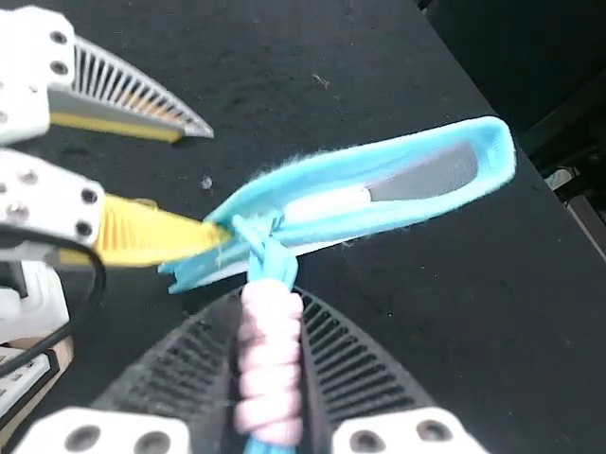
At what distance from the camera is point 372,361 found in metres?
0.097

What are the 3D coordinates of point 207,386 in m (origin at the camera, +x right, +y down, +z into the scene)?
(-0.018, 0.034, 0.088)

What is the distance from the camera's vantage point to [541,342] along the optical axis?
0.387 m

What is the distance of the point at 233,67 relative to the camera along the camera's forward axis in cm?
41.3

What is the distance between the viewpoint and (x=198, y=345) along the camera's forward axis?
0.328 ft

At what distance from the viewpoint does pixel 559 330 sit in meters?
0.398

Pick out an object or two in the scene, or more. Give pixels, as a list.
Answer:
- pink-wrapped pull cord [270,369]

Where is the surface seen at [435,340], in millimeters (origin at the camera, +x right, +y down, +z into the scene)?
(115, 100, 361)

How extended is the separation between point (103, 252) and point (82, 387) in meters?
0.192

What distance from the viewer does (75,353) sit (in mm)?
287

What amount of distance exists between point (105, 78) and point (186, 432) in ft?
0.437

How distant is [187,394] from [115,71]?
126 mm

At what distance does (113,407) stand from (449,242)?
370 mm

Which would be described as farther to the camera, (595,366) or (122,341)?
(595,366)

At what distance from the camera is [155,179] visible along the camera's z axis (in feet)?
1.143

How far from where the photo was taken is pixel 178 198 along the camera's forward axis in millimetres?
347

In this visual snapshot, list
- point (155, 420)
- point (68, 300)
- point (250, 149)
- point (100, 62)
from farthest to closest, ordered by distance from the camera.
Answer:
point (250, 149), point (68, 300), point (100, 62), point (155, 420)

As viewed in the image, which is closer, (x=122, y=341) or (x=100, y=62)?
(x=100, y=62)
